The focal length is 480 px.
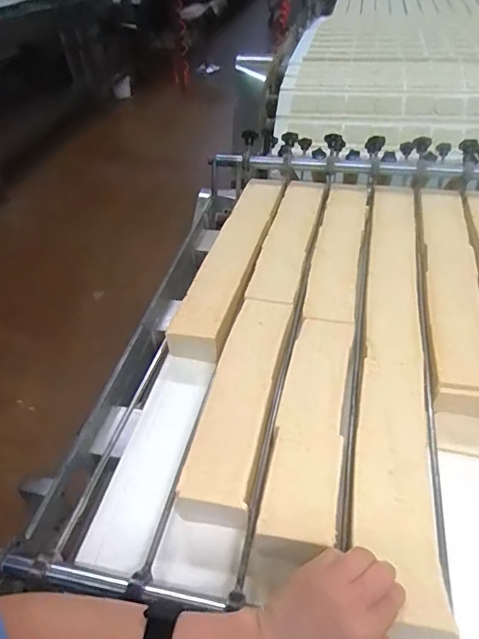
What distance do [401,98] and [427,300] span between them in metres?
0.952

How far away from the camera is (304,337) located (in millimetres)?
683

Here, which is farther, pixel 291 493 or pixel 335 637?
pixel 291 493

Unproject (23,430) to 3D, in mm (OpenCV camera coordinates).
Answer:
(-1006, 519, 2238)

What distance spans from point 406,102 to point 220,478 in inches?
51.66

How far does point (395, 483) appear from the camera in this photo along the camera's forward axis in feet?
1.670

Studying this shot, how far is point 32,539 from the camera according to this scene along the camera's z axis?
53.5 cm

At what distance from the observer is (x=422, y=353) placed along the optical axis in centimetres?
64.9

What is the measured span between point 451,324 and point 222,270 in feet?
1.189

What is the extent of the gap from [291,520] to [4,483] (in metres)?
2.162

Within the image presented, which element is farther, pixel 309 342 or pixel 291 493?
pixel 309 342

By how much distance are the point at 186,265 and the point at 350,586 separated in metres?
0.657

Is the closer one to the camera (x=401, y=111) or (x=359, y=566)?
(x=359, y=566)

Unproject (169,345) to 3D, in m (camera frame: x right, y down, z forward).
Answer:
(-0.103, 0.038, 0.712)

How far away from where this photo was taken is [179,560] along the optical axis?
517 mm

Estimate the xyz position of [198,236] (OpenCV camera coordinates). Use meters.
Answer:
(-0.085, -0.173, 1.002)

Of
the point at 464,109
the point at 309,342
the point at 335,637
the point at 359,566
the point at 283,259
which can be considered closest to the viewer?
the point at 335,637

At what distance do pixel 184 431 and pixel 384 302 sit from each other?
35.4cm

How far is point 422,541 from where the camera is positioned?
45.5cm

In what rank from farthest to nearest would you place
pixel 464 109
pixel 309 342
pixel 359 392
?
pixel 464 109
pixel 309 342
pixel 359 392

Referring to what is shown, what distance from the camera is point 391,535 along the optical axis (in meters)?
0.463

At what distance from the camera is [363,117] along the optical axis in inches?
56.13

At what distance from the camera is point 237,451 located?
54.6 centimetres
